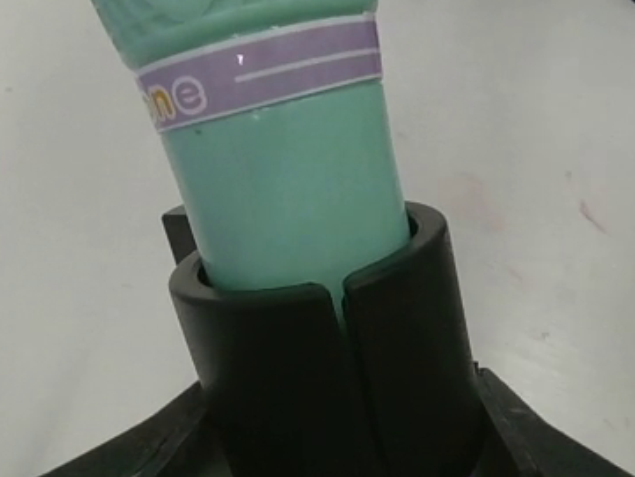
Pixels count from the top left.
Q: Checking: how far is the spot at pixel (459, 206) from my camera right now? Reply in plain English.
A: Around 49.3cm.
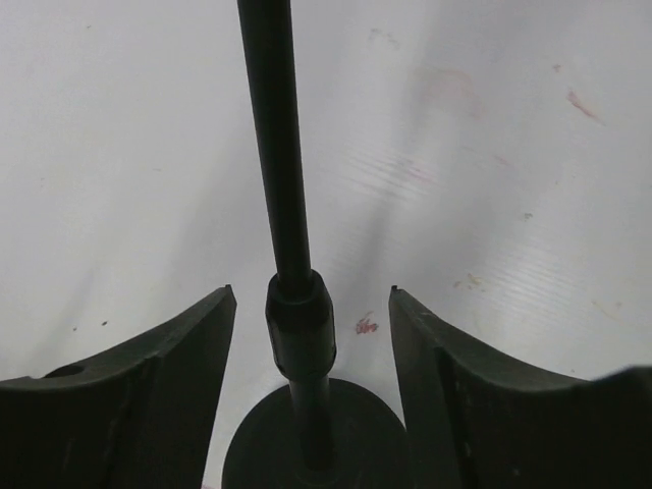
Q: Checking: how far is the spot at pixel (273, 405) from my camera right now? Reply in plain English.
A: Around 25.4cm.
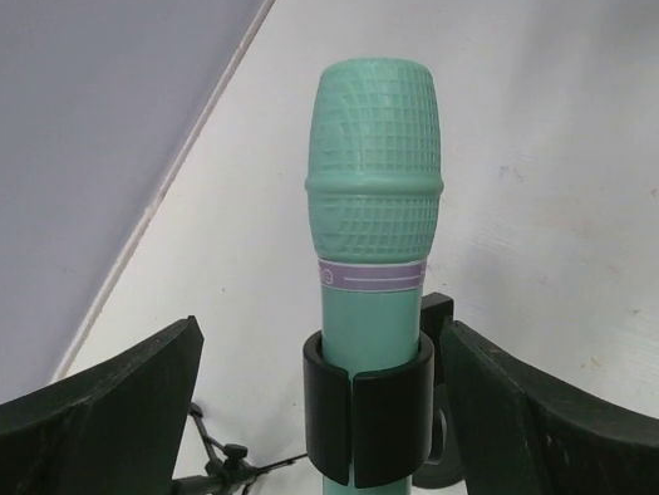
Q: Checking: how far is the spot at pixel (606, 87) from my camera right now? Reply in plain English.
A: Around 53.0cm.
